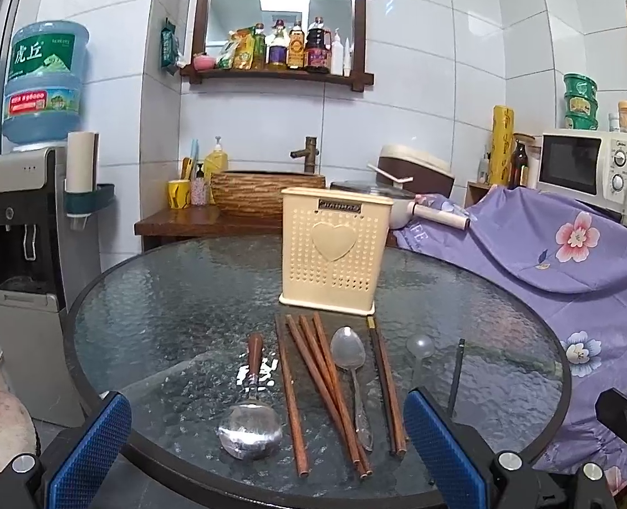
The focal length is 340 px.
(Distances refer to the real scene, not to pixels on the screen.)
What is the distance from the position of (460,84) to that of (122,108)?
138.8cm

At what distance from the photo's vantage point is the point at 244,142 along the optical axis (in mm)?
1338

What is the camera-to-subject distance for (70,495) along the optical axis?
0.050 metres

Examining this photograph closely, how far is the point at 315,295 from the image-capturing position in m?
0.462

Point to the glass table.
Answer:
[157,298]

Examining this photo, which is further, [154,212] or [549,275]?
[154,212]

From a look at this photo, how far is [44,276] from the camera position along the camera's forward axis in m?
0.741

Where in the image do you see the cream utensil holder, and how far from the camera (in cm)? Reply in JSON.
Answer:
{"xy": [336, 248], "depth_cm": 43.8}

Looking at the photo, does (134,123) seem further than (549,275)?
Yes

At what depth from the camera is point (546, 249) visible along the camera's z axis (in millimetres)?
865

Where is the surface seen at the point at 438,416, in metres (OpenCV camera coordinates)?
(0.039, 0.046, 0.088)

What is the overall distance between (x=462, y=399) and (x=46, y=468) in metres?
0.340

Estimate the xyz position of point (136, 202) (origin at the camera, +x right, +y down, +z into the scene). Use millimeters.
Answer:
(-555, -180, 972)

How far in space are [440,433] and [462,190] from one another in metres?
1.582

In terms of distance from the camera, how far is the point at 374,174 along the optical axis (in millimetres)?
1419

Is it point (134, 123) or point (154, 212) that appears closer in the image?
point (134, 123)

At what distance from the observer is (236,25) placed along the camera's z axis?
1.200m

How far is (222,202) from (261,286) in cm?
58.7

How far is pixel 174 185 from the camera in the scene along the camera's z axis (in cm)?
118.1
